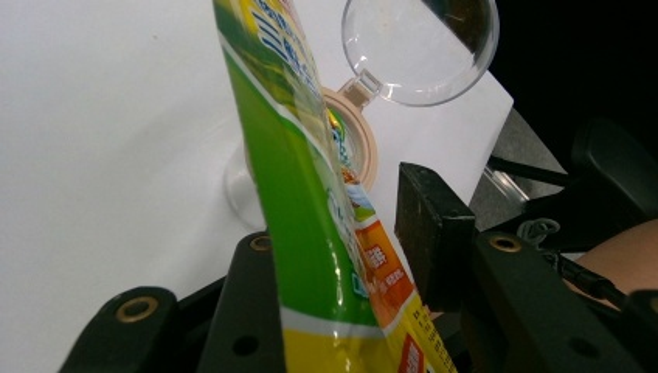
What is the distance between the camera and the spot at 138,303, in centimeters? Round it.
The spot at 138,303 sits about 6 cm away.
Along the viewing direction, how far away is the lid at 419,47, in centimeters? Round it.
The lid at 419,47 sits about 18 cm away.
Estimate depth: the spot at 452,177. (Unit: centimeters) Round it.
I'd say 36 cm.
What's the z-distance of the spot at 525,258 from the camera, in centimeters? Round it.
About 7 cm from the camera.
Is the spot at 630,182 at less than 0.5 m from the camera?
Yes
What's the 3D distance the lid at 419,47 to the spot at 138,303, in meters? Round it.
Close to 0.18 m.
